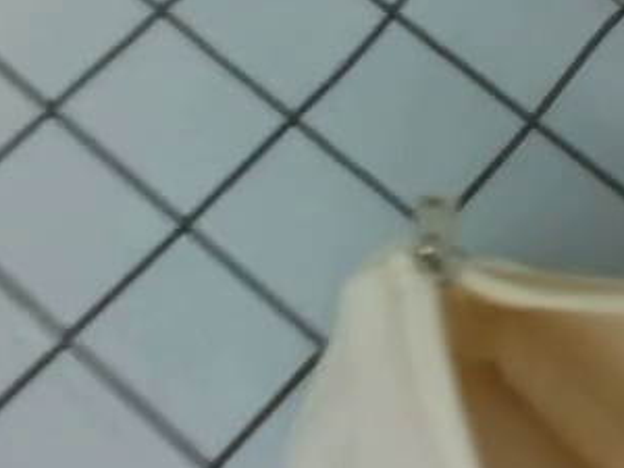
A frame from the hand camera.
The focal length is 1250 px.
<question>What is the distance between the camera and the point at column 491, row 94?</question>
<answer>Approximately 13.6in.</answer>
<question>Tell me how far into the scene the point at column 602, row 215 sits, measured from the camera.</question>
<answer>Somewhere near 13.0in.</answer>
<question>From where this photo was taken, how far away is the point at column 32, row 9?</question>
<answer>Roughly 14.3in.</answer>
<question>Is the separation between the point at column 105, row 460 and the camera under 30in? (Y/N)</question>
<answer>Y.</answer>
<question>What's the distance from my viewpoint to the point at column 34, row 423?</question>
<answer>It's about 12.4in away.</answer>
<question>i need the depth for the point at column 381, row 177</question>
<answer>The camera is 13.4in from the point at column 381, row 177.</answer>
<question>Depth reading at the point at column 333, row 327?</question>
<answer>Maybe 12.7in.</answer>
